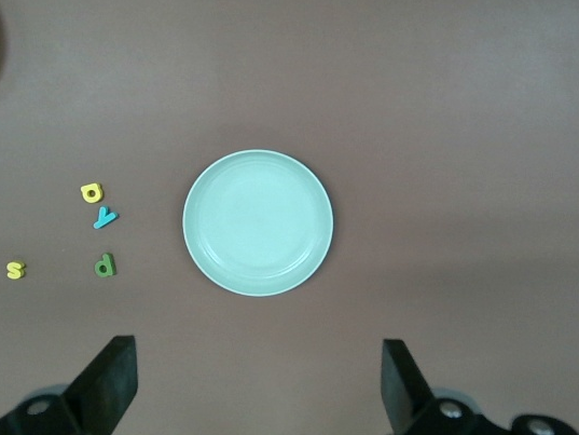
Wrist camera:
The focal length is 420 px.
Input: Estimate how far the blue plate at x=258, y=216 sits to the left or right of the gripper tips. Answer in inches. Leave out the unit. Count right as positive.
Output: -1
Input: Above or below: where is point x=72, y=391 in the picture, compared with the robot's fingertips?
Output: below
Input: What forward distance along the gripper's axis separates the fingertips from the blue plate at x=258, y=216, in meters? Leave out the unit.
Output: 0.41
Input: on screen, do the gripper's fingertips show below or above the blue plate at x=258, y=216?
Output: below
